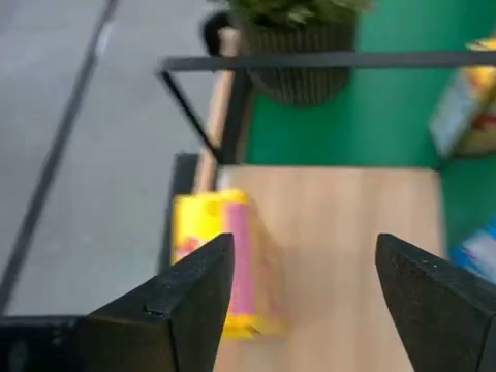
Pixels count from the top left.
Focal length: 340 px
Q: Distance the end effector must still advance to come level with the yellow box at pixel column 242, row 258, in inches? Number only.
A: 1.7
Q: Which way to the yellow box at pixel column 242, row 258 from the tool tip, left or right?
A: left
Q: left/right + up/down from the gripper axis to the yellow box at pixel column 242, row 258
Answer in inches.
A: 1.0 left, then 1.2 down
